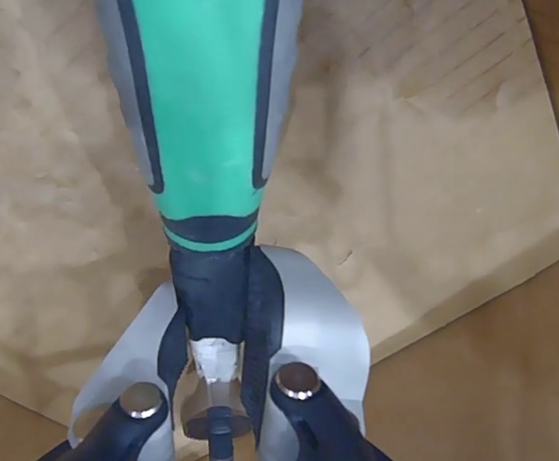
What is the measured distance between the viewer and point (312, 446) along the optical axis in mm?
75

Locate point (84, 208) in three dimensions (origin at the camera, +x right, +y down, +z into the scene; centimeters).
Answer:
(-6.0, -0.5, 13.0)

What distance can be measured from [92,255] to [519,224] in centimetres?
15.2

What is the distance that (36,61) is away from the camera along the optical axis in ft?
0.35

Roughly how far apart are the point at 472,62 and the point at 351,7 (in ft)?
0.13

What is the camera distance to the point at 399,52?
0.12 meters

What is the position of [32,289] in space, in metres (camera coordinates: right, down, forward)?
(-0.085, 0.022, 0.141)

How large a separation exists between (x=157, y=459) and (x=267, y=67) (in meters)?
0.07

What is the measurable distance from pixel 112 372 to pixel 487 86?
0.421 feet

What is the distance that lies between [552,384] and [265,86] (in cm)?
16.8

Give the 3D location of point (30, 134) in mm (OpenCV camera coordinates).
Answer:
(-68, -25, 114)

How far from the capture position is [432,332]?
199mm

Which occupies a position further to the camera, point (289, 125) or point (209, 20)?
point (289, 125)

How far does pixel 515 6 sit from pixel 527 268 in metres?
0.10

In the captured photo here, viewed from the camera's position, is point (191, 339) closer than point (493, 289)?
Yes

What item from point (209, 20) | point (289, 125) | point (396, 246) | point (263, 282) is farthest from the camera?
point (396, 246)

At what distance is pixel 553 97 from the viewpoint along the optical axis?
0.14 meters

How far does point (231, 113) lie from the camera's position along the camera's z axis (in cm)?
7.3

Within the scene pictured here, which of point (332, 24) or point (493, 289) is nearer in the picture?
point (332, 24)

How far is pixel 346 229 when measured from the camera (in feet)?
0.51

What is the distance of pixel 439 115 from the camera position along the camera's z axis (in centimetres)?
13.9

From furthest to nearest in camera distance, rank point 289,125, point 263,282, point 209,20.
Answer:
point 289,125, point 263,282, point 209,20

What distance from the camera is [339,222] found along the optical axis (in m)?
0.15
